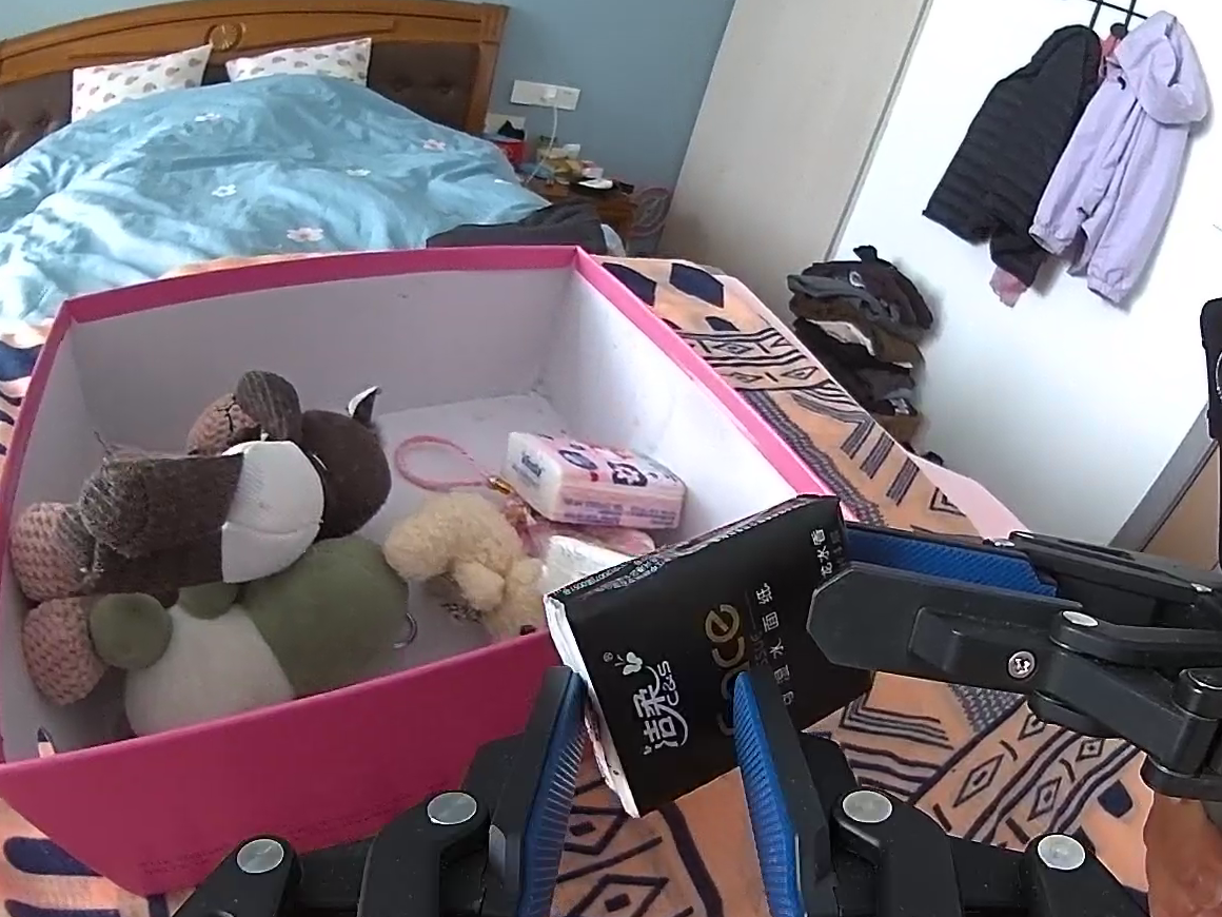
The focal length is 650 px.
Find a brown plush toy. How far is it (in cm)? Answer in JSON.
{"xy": [270, 474], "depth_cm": 17.7}
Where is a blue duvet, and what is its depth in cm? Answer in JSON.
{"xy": [281, 193], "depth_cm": 89.3}
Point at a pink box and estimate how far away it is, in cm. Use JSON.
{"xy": [480, 346], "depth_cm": 36.6}
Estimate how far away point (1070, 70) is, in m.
1.00
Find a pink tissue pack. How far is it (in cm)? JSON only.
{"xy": [568, 479], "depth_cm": 27.1}
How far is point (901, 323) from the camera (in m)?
1.53
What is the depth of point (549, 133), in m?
1.96
